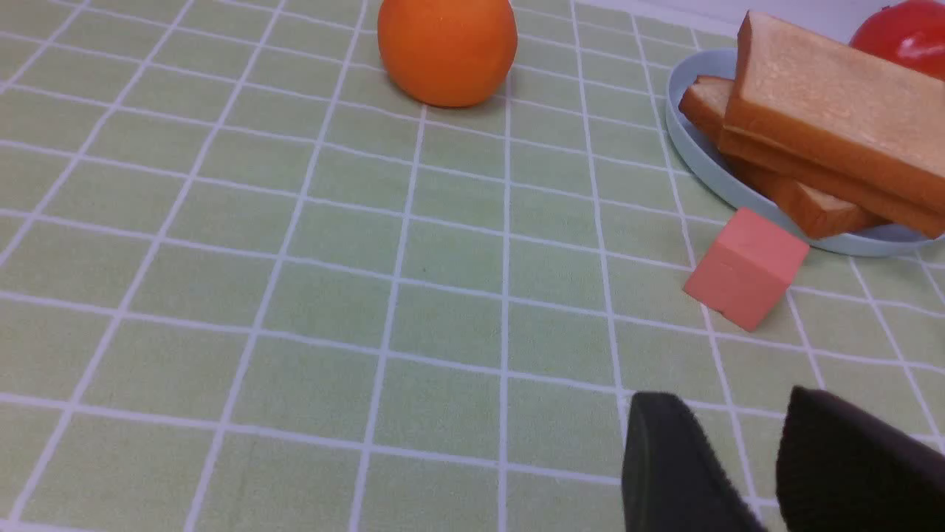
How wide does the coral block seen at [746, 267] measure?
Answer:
About 4 centimetres across.
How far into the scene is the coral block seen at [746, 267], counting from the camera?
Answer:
29 centimetres.
